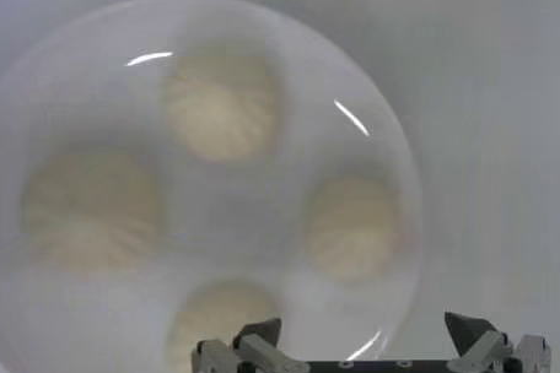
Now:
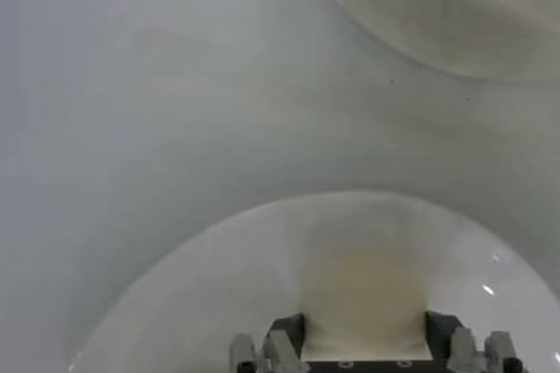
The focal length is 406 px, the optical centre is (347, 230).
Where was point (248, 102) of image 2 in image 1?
out of view
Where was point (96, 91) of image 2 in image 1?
out of view
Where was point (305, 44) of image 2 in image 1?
out of view
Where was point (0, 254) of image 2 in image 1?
out of view
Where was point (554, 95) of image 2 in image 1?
out of view
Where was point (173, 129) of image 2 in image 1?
out of view
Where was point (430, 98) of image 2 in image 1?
out of view
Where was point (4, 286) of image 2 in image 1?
out of view
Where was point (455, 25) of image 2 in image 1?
out of view
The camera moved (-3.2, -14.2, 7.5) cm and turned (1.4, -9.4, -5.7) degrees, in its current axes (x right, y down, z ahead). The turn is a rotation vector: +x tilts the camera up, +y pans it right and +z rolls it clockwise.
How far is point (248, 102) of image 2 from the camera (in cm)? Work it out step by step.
In image 1: out of view, so can't triangulate
Depth ≈ 22.8 cm
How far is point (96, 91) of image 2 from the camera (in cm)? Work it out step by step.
In image 1: out of view, so can't triangulate
Depth ≈ 21.2 cm
